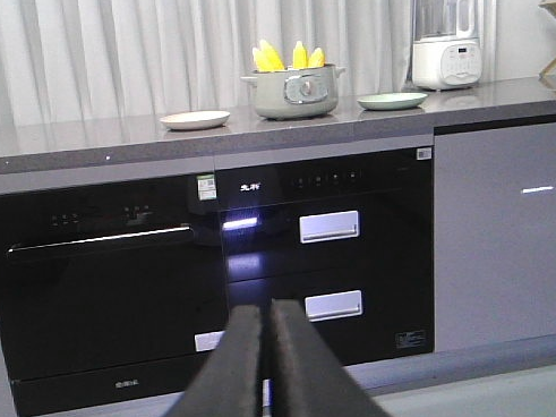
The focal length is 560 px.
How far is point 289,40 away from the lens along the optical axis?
6.509ft

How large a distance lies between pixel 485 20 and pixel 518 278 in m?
0.97

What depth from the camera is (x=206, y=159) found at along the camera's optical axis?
1.40m

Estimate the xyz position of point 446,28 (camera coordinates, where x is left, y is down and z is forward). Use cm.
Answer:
(-57.2, -61.1, 192.4)

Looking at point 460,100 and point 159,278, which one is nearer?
point 159,278

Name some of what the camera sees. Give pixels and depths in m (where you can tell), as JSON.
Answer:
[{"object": "grey countertop", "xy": [49, 144]}, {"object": "cream plate", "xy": [195, 119], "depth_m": 1.600}, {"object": "grey-green pot", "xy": [296, 92], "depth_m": 1.473}, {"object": "white kitchen appliance", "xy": [446, 35], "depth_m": 1.916}, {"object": "pale green plate", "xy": [392, 101], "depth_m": 1.533}]

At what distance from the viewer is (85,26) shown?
6.010ft

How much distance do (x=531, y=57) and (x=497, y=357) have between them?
1133 millimetres

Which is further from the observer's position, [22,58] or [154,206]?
[22,58]

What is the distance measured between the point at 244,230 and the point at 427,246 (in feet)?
1.70

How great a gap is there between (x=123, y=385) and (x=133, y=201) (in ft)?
1.71

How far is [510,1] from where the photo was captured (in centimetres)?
206.4

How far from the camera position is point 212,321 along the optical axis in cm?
152.6

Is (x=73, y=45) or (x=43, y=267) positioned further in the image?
(x=73, y=45)

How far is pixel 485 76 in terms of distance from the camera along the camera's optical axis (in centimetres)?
211.7

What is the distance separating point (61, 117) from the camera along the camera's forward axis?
1912 mm

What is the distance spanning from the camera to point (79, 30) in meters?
1.85

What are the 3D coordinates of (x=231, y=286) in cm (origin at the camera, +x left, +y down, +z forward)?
(12.5, 20.9, 151.0)
